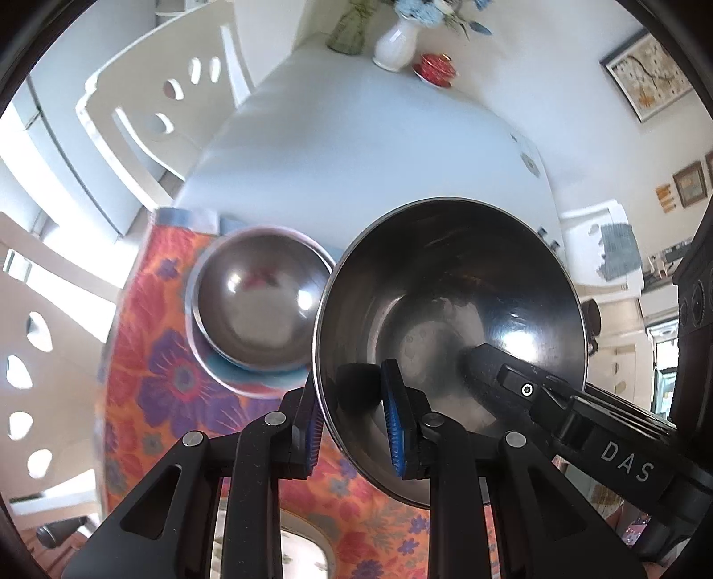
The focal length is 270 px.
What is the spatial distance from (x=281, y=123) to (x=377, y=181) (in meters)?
0.173

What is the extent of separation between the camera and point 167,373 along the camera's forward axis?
210 millimetres

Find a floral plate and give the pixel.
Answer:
(294, 552)

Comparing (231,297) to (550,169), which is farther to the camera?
(550,169)

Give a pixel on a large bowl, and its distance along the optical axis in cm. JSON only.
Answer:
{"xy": [450, 312], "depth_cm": 14.0}

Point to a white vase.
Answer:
(395,45)

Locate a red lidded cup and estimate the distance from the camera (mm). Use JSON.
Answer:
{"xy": [435, 69], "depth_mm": 452}

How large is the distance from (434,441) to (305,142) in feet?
1.290

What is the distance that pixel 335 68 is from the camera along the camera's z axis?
42.5 cm

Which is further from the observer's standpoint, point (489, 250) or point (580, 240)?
point (580, 240)

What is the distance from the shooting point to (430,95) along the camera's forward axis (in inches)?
19.89

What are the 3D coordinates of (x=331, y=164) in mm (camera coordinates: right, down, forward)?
(-31, -184, 348)

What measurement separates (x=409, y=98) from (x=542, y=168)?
473 mm

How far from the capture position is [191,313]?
0.180 meters

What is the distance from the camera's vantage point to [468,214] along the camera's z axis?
0.111 metres

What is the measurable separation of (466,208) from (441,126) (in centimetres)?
49.9

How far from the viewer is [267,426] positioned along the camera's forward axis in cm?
7.1

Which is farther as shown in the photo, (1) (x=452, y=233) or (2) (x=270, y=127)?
(2) (x=270, y=127)

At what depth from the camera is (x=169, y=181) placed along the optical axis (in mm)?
330

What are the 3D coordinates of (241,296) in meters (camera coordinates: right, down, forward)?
(-0.090, 0.000, 0.207)

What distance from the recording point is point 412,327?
0.140 meters
